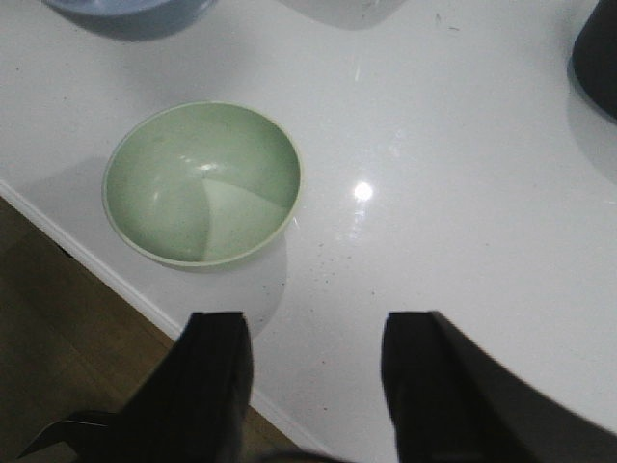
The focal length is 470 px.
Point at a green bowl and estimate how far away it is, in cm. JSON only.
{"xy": [202, 180], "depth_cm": 37.7}
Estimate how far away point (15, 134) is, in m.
0.410
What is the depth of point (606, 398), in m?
0.320
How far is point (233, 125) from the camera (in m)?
0.361
